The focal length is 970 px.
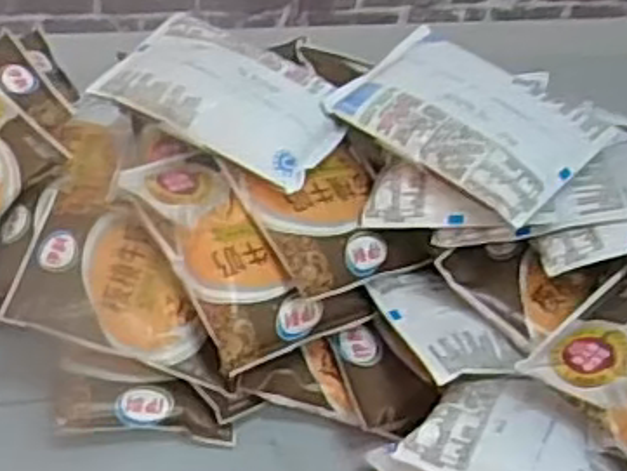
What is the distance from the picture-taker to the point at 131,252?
1.760 ft

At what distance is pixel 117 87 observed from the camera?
0.528 meters

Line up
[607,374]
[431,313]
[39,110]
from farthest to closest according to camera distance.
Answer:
1. [39,110]
2. [431,313]
3. [607,374]

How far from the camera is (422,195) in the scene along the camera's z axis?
0.533 metres

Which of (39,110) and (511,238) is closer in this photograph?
(511,238)

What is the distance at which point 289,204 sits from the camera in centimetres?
52.0

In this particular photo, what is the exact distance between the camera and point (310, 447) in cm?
52.7

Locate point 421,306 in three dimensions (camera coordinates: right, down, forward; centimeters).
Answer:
(5.7, 3.9, 52.6)

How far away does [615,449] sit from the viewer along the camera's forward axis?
0.476 metres

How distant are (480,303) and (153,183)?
0.610 ft

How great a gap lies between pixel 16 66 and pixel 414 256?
0.955 feet

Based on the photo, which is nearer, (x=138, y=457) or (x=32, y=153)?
(x=138, y=457)

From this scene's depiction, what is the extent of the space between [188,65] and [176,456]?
21.6 cm

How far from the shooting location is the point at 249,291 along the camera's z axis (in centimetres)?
50.6

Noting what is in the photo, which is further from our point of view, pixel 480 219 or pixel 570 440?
pixel 480 219

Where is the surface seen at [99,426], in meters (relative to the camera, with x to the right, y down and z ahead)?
(-0.113, 0.101, 0.502)

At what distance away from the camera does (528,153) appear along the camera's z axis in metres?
0.524

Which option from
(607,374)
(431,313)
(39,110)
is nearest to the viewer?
(607,374)

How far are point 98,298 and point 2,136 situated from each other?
14.5 centimetres

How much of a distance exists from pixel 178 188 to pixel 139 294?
61 millimetres

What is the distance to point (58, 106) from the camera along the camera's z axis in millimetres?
612

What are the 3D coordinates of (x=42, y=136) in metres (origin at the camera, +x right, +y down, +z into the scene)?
(-0.165, -0.060, 0.584)

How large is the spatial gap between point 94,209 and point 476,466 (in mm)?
259
